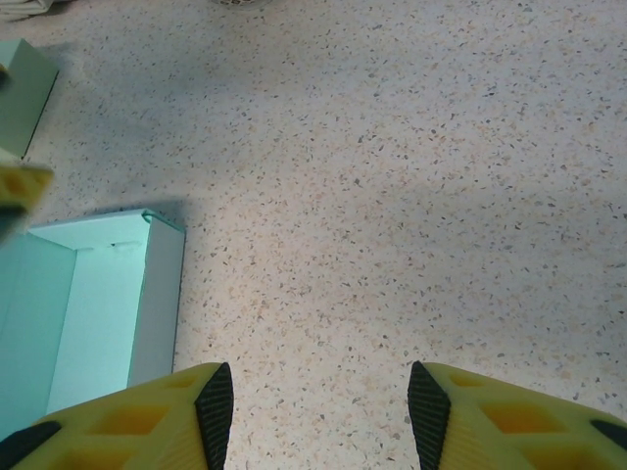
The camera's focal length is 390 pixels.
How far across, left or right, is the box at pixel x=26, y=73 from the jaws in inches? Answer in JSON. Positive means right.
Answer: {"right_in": -10.7}
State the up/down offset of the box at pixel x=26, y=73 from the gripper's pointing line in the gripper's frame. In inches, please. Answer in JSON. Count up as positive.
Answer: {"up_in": 2.1}
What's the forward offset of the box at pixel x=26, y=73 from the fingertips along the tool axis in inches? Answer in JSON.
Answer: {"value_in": 12.5}
